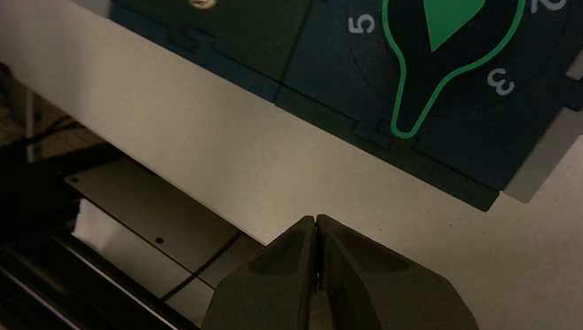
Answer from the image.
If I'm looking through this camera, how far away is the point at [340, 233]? Roughly 4.6 in.
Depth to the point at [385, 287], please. Roughly 3.2 in.
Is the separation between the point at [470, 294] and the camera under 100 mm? Nope.
